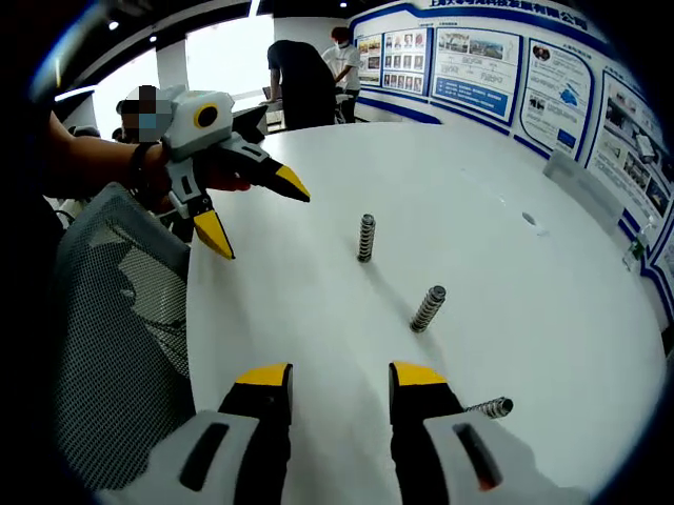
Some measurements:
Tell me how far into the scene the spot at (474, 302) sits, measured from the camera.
~21.1 cm

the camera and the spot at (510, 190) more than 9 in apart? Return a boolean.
True

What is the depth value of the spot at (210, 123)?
~16.5 cm

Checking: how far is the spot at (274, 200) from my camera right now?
~34.6 cm

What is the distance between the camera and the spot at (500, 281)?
~23.0 cm

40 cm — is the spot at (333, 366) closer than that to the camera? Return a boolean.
True

